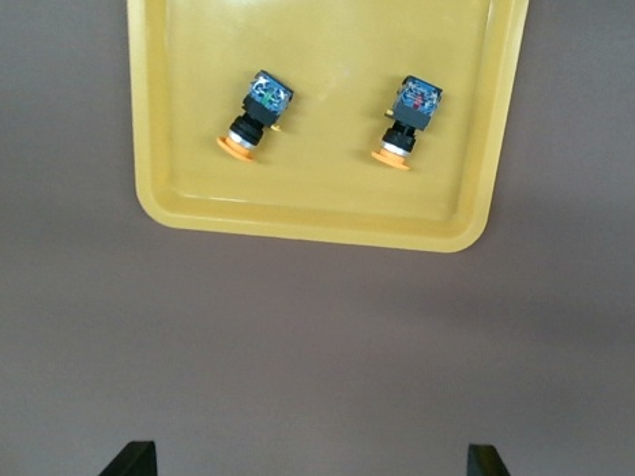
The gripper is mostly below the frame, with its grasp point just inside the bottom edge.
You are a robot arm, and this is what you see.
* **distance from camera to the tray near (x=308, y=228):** 51 centimetres.
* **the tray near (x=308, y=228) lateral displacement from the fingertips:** 3 centimetres left.
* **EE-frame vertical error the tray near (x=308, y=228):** 5 centimetres up.
